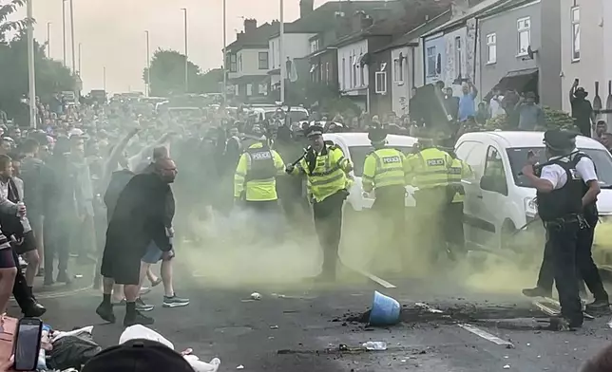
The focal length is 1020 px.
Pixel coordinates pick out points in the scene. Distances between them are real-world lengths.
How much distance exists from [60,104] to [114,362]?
2965 centimetres

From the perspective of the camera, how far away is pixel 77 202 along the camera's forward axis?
477 inches

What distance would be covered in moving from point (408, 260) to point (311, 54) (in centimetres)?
1983

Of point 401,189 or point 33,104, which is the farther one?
point 33,104

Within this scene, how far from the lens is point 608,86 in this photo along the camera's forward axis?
23969mm

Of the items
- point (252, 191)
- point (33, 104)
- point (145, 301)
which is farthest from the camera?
point (33, 104)

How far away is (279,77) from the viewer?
89.8ft

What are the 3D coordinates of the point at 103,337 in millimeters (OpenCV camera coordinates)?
(-1699, 1269, 8531)

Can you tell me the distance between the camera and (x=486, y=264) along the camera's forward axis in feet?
38.8

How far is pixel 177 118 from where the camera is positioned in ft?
93.0

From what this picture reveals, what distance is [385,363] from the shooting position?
7355mm

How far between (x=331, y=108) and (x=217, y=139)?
13.7 metres

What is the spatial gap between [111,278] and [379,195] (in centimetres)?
404

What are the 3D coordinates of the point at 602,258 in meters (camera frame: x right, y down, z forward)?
(2.96, 0.72, 10.15)

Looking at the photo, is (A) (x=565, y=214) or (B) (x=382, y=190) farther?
(B) (x=382, y=190)

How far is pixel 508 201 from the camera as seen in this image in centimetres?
1153

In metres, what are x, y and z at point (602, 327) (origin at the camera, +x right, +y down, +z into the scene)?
(2.50, 1.19, 8.56)

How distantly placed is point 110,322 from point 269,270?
3.47 metres

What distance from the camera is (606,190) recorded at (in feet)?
36.8

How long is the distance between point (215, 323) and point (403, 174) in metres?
3.86

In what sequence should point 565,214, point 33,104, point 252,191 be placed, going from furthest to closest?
point 33,104 > point 252,191 > point 565,214

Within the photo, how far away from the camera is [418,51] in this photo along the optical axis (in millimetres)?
42094

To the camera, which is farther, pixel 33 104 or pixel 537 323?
pixel 33 104
